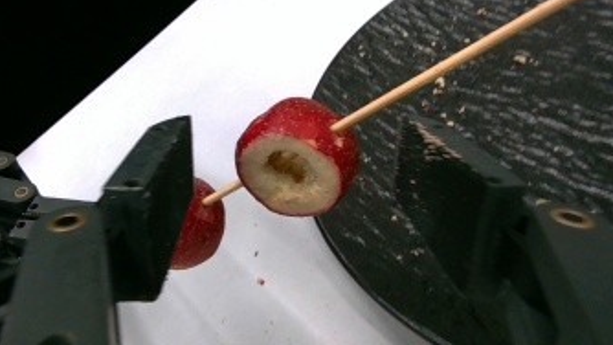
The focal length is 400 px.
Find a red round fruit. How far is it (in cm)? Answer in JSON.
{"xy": [296, 156], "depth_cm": 10.2}
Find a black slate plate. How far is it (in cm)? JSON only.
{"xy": [542, 109], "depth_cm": 14.8}
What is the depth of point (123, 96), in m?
0.397
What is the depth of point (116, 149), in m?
0.325
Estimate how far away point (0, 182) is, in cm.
15.2
